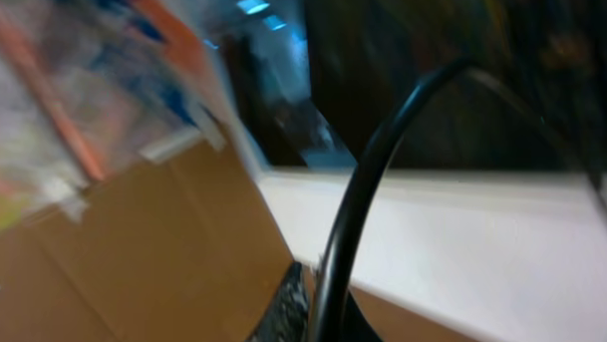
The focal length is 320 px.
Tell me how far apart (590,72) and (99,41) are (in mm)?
1440

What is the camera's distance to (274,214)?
1.241 m

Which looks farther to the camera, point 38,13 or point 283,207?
point 283,207

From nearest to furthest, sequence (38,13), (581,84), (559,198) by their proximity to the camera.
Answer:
(559,198) < (38,13) < (581,84)

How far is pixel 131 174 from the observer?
3.234 ft

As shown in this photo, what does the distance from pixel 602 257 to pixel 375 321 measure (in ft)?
1.781

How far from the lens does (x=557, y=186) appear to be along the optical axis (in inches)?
17.72

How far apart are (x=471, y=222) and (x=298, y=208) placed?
1.896 feet

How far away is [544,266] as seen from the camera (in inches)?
20.21

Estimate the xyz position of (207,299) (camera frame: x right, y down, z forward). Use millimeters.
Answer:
(-323, 435, 1098)

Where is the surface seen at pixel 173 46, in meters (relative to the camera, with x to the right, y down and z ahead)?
(-0.406, -0.391, 1.007)

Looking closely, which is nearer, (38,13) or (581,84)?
(38,13)

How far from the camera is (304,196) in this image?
3.257 feet

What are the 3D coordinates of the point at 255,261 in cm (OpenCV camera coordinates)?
(-17.7, 33.7, 120.6)

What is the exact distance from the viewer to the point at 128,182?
3.224 ft

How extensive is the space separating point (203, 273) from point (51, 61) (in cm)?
76.1

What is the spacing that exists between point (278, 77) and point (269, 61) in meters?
0.054

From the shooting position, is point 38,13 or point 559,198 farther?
point 38,13

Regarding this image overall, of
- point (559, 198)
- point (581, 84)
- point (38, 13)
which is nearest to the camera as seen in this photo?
point (559, 198)

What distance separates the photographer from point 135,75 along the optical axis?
0.962 m

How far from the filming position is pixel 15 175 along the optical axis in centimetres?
83.8

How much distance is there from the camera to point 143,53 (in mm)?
961

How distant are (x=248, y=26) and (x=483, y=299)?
3.013 ft
